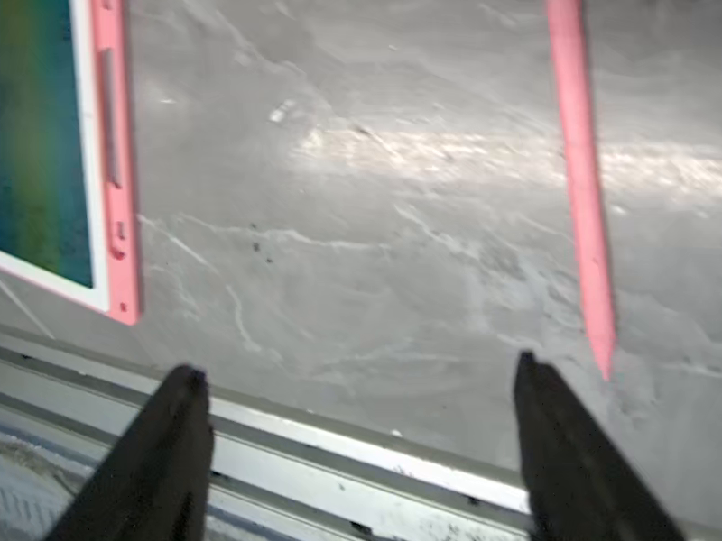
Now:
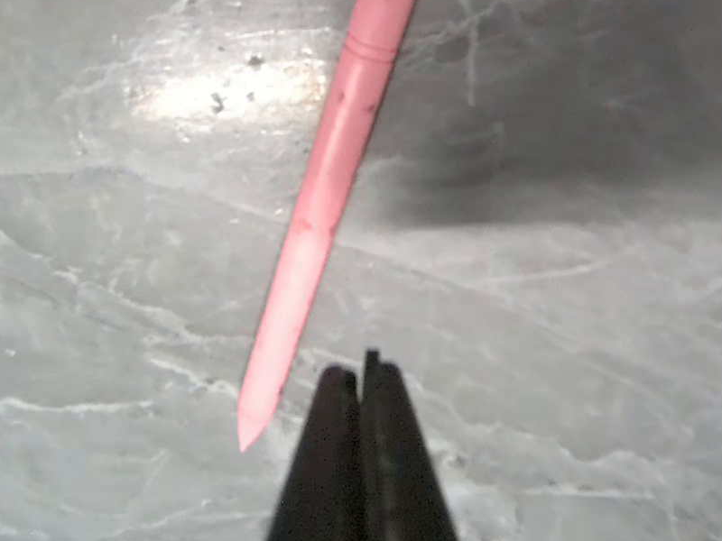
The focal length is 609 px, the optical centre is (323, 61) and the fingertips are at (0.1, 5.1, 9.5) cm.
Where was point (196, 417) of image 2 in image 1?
[419, 262]
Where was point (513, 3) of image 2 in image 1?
out of view
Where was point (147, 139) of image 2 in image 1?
[437, 43]
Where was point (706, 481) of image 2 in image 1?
out of view
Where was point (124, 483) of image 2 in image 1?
[351, 315]
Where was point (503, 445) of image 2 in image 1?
[650, 318]
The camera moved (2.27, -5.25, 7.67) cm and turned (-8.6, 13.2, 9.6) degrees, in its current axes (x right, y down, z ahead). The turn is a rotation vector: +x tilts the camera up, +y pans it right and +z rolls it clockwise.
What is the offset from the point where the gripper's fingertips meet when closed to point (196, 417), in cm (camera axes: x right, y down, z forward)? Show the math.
Same point in image 1: (419, 262)
Lens distortion: small
Corrected for the turn = (419, 262) rotated by (8.6, -13.2, -9.6) degrees = (300, 156)
Parallax in y = 156 - 417 = -261 px
Pixels from centre = 156 - 61 = 95 px
Depth = (focal length * move down - pixels from centre * move ahead) / parallax = (609 * (-5.25) - 95 * 7.67) / (-261) = (-3197.25 - 728.65) / (-261) = -3925.9 / (-261) = 15.0 cm
Right of the camera ≈ -3.2 cm
Down from the camera ≈ 8.2 cm
Offset = (right, down, depth) - fingertips = (-3.2, 8.2, 15.0) - (0.1, 5.1, 9.5) = (-3.3, 3.1, 5.5) cm
Between the fingers? no
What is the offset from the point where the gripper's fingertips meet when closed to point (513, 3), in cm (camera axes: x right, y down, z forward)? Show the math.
Same point in image 1: out of view, so can't triangulate
Depth ≈ 9.9 cm
Right of the camera = (x - centre x) * depth / focal length = (513 - 323) * 9.9 / 609 = 3.1 cm
Down from the camera = (y - centre y) * depth / focal length = (3 - 61) * 9.9 / 609 = -0.9 cm
Offset = (right, down, depth) - fingertips = (3.1, -0.9, 9.9) - (0.1, 5.1, 9.5) = (3.0, -6.0, 0.4) cm
Between the fingers? no
